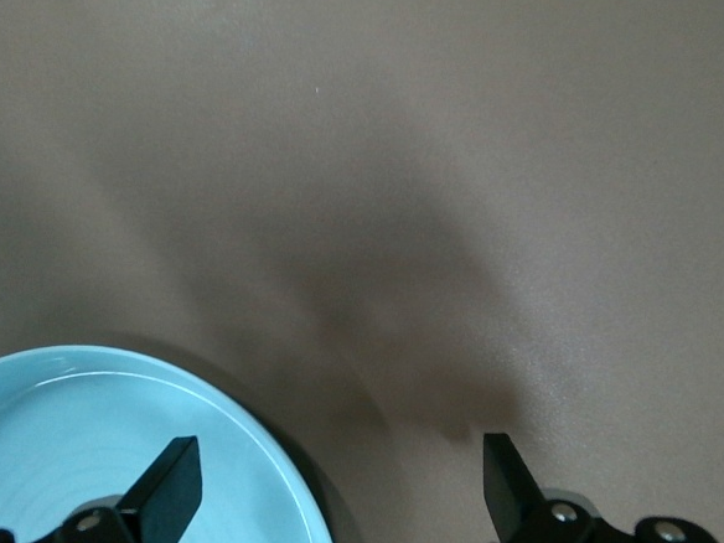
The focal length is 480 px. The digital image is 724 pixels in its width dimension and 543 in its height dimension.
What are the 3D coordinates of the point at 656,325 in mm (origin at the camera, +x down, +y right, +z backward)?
(18, 101, -161)

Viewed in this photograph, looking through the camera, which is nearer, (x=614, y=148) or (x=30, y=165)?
(x=614, y=148)

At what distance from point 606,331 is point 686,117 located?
79 mm

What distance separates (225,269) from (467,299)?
8.8cm

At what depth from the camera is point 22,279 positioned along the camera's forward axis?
0.185 m

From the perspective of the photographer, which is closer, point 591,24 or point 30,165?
point 591,24

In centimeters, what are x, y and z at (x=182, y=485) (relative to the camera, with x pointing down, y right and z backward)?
(6.1, -5.1, -13.7)

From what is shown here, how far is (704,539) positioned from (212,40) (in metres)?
0.205

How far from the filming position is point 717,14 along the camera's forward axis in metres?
0.161

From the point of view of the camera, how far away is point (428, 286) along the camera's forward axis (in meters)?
0.169

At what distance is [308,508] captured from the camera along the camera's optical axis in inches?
6.36

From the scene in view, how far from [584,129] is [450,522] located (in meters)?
0.145

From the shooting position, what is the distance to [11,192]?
187 mm

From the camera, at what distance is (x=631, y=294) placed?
16.2cm

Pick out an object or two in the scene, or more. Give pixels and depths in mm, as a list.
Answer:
- bare brown mat (470,156): 169 mm

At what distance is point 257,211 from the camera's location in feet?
0.578

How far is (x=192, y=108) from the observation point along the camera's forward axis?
0.180 m
